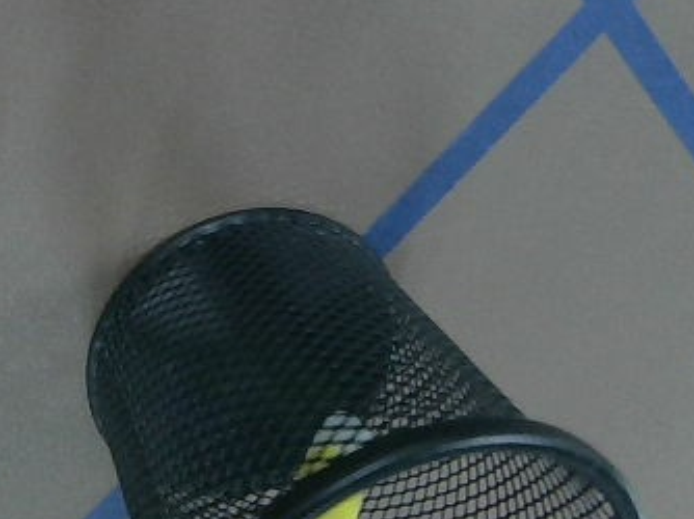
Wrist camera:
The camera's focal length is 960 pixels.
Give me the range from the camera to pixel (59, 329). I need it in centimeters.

22.0 centimeters.

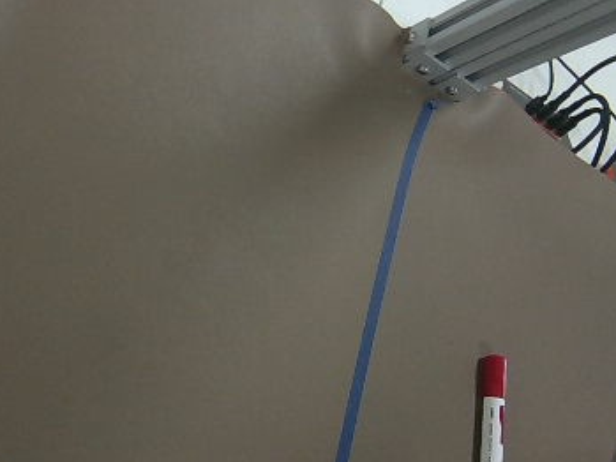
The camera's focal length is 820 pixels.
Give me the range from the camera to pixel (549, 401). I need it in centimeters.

66.8 centimeters.

